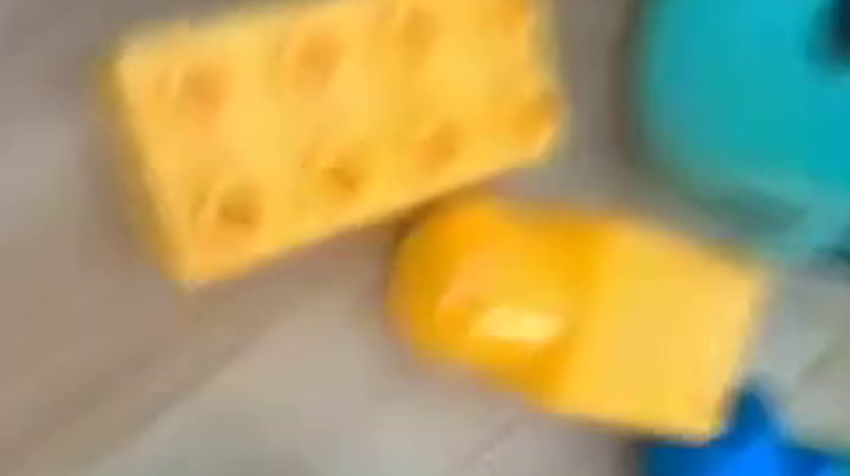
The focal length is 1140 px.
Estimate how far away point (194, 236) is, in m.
0.150
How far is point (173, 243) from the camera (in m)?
0.150
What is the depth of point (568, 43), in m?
0.200
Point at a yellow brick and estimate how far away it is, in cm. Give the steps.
Location: (334, 106)
Edges: (124, 169), (549, 68)
Apparent size = sqrt((549 - 124)**2 + (169 - 68)**2) = 437 px
Physical size ~ 6.5 cm
Depth = focal length * physical size / apparent size = 1140 * 6.5 / 437 = 17.0 cm
